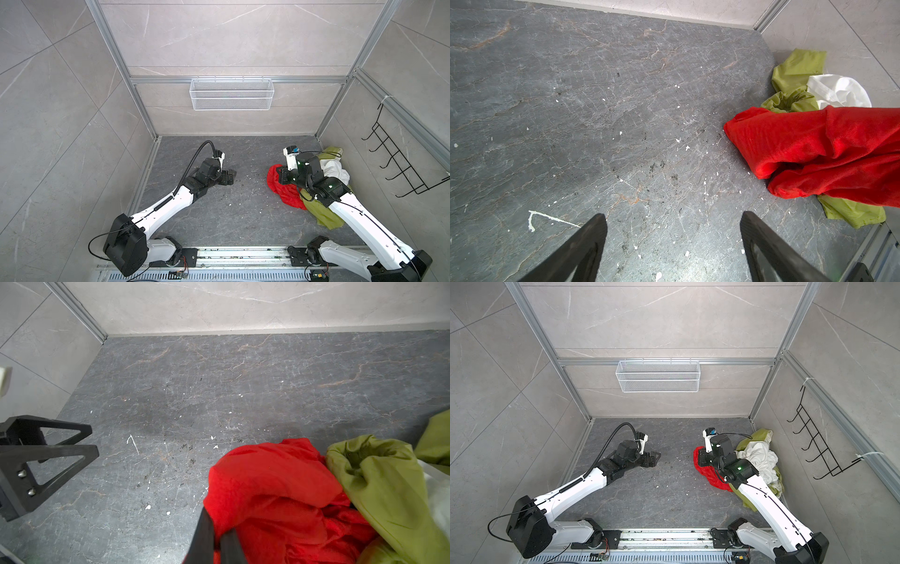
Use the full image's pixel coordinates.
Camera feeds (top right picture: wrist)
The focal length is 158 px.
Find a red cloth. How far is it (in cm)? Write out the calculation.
Location: (815, 146)
Opposite edges: (810, 194), (813, 111)
Span in the image = sqrt((813 - 810)**2 + (194 - 111)**2) = 83 px
Actual span ~ 13.4 cm
Depth = focal length * actual span / span in the image = 158 * 13.4 / 83 = 25.5 cm
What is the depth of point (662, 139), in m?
0.312
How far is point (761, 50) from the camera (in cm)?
58.9
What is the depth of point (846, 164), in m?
0.223
